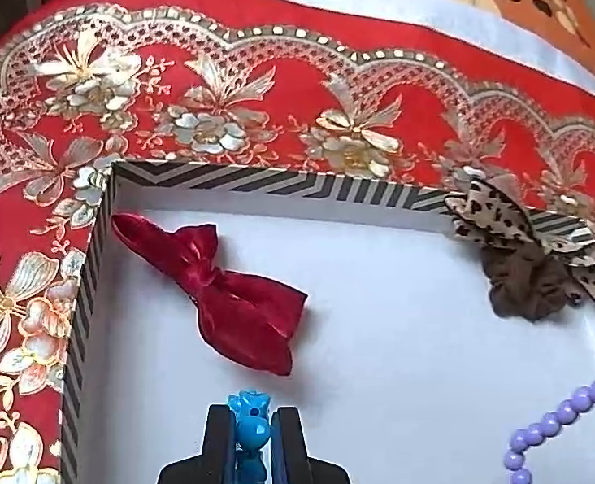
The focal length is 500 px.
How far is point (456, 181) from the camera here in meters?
0.38

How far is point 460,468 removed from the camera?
0.23 metres

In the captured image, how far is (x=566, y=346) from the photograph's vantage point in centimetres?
29.6

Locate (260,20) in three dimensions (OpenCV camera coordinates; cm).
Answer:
(-2.8, -19.4, 40.9)

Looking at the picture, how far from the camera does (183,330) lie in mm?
237

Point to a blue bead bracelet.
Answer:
[249,416]

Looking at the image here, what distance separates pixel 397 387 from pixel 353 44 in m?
0.30

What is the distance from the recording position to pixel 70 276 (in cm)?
24.6

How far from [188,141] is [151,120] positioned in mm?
36

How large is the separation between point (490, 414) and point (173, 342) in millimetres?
173

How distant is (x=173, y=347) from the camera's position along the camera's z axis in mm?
230

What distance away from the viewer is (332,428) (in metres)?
0.22

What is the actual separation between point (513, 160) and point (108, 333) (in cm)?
36.9

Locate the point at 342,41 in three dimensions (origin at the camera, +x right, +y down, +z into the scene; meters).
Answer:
(0.042, -0.178, 0.418)

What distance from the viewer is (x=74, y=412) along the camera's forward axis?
0.572 ft

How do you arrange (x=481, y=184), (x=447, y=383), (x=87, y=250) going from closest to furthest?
(x=87, y=250) → (x=447, y=383) → (x=481, y=184)

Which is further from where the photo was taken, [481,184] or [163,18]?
[163,18]

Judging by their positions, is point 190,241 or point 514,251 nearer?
point 190,241
